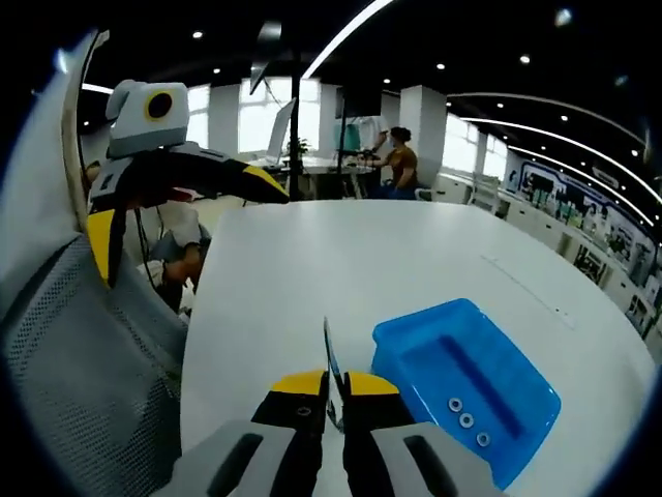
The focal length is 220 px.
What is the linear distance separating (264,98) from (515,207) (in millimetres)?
4383

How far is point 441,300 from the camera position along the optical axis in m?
0.284

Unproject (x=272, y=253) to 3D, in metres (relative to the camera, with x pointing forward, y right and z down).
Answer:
(0.375, -0.108, -0.023)

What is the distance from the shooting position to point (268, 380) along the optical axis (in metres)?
0.171

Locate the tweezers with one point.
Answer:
(329,351)

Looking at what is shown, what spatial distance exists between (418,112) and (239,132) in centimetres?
334.6

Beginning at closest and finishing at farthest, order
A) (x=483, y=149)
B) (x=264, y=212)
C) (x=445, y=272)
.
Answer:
(x=445, y=272), (x=264, y=212), (x=483, y=149)

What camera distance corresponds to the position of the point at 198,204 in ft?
10.896

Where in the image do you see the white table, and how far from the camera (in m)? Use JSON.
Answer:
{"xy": [311, 258], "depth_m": 0.367}

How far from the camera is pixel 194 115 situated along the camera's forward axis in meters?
2.755

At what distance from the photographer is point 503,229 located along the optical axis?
671 mm

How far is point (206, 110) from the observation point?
2.789 meters

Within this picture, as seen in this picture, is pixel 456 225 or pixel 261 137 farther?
pixel 261 137

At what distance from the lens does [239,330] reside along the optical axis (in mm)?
217

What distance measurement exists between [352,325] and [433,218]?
1.781ft

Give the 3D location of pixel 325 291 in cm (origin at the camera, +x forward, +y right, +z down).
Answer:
(29.1, -1.1, 3.4)

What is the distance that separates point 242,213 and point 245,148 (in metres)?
3.824

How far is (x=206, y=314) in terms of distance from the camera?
23.1 cm

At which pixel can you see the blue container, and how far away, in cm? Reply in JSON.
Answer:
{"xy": [429, 347], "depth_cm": 20.7}

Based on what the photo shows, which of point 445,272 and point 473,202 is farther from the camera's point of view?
point 473,202
